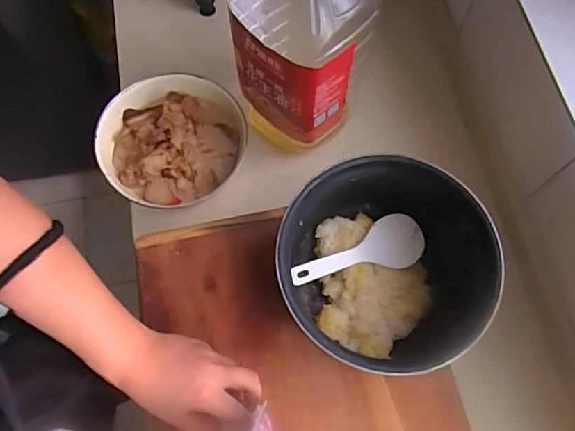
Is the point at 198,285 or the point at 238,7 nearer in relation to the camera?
the point at 238,7

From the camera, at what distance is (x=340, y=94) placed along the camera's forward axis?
23.89 inches

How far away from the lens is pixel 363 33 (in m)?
0.529

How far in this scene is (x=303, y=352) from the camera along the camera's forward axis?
0.592 meters

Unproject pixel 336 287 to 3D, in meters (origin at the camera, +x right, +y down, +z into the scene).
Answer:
(0.063, 0.092, 0.602)

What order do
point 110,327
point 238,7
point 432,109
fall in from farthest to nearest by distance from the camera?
1. point 432,109
2. point 238,7
3. point 110,327

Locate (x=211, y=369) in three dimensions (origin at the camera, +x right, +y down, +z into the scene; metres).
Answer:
(-0.077, 0.156, 0.481)

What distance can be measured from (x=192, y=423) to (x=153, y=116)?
0.404m

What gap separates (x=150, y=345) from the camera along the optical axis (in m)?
0.479

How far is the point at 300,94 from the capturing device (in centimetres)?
55.5

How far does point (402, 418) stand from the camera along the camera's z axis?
1.830 ft

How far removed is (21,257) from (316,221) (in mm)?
332

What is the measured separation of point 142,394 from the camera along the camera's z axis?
0.471 m

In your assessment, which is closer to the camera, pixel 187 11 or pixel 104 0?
pixel 187 11

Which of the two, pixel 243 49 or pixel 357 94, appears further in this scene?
pixel 357 94

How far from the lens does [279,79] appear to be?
560 millimetres

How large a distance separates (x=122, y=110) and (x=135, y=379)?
377mm

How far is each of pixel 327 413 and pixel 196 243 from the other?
276mm

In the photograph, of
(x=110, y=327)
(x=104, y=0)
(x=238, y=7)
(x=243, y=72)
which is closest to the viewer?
(x=110, y=327)

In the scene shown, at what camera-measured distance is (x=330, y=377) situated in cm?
58.0

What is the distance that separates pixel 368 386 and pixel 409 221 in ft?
0.705

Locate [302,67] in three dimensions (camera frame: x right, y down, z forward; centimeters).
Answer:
(1.6, -16.0, 51.0)

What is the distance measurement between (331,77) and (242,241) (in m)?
0.249
